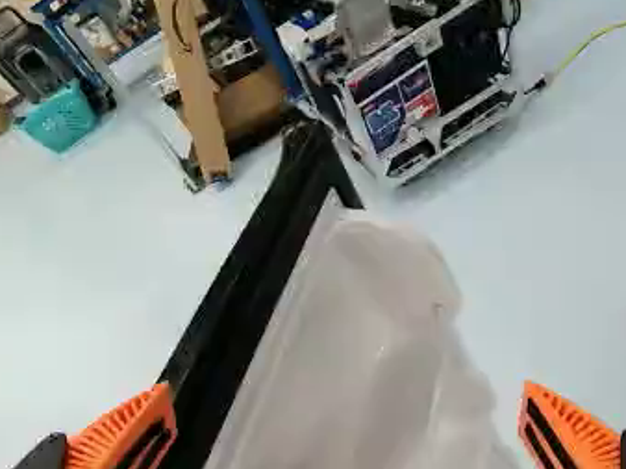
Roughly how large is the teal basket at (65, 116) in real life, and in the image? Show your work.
True size ~ 49.4 cm
Opposite edges: (36, 138), (87, 102)
Size in the image = sqrt((87 - 36)**2 + (138 - 102)**2) = 62 px
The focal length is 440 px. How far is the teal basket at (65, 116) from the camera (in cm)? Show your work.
Distance from the camera = focal length * true size / size in the image = 440 * 49.4 / 62 = 350.6 cm
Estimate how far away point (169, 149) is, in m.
2.303
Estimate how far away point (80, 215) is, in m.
2.645
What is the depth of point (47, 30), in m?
3.658
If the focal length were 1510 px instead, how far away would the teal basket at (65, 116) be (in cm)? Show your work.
Distance from the camera = focal length * true size / size in the image = 1510 * 49.4 / 62 = 1203.1 cm
